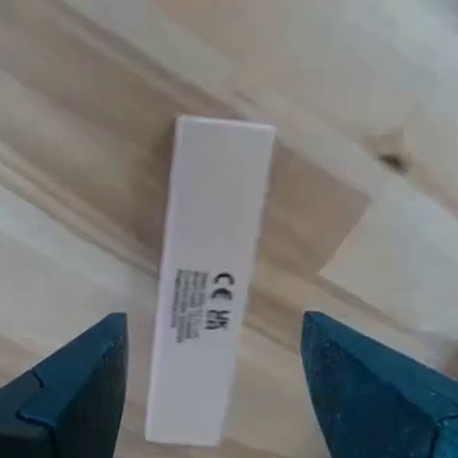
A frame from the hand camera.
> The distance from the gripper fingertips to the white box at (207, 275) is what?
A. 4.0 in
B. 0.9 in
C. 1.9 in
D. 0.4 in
C. 1.9 in
